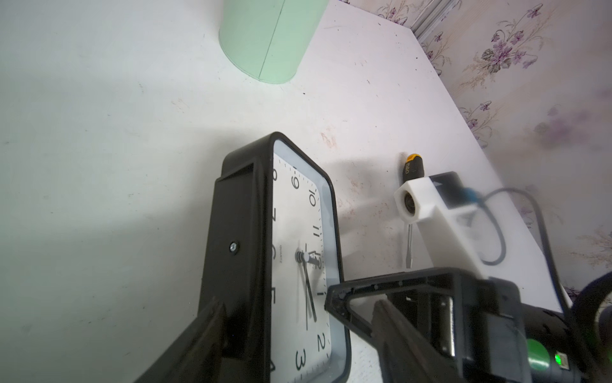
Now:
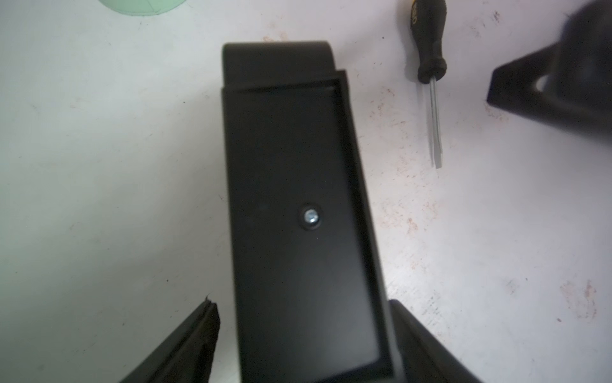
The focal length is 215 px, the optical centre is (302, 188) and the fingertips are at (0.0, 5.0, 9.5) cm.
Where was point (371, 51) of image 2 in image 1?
[380, 176]
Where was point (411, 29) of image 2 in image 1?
[404, 175]
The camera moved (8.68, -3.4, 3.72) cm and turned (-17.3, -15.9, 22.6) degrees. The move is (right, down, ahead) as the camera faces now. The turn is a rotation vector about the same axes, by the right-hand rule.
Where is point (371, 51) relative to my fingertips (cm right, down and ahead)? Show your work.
Same point in image 1: (380, 176)
Lens distortion: small
Without the rotation = (380, 176) rotated by (17.3, 15.9, -22.6) degrees = (439, 49)
Parallax in x = 439 − 371 = 68 px
Pixels from centre = 439 − 302 = 137 px
Depth = (focal length × move right − pixels from centre × move ahead) / parallax = (215 × 8.68 − 137 × 3.72) / 68 = (1866.2 − 509.64) / 68 = 1356.56 / 68 = 19.9 cm
Right of the camera ≈ 6.5 cm
Down from the camera ≈ -11.9 cm
From the fingertips = (right, down, depth) − fingertips = (6.5, -11.9, 19.9) − (0.0, 5.0, 9.5) = (6.5, -16.9, 10.4) cm
Is that point where the fingertips would close? no
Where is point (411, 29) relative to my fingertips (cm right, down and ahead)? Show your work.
Same point in image 1: (404, 175)
Lens distortion: small
Without the rotation = (404, 175) rotated by (17.3, 15.9, -22.6) degrees = (474, 31)
Parallax in x = 474 − 411 = 63 px
Pixels from centre = 474 − 302 = 172 px
Depth = (focal length × move right − pixels from centre × move ahead) / parallax = (215 × 8.68 − 172 × 3.72) / 63 = (1866.2 − 639.84) / 63 = 1226.36 / 63 = 19.5 cm
Right of the camera ≈ 10.0 cm
Down from the camera ≈ -13.5 cm
From the fingertips = (right, down, depth) − fingertips = (10.0, -13.5, 19.5) − (0.0, 5.0, 9.5) = (10.0, -18.5, 10.0) cm
Is that point where the fingertips would close? no
